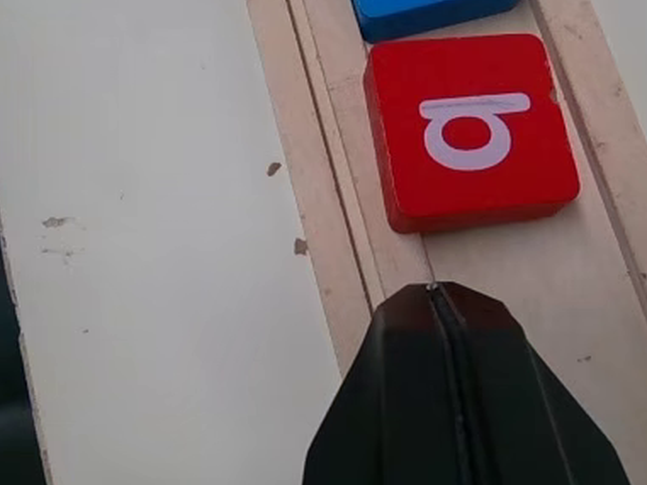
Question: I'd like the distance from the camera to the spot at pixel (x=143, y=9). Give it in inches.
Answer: 6.1 in.

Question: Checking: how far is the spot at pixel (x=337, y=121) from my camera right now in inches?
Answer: 5.0 in.

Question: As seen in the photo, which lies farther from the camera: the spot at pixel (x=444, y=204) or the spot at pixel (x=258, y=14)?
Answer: The spot at pixel (x=258, y=14).

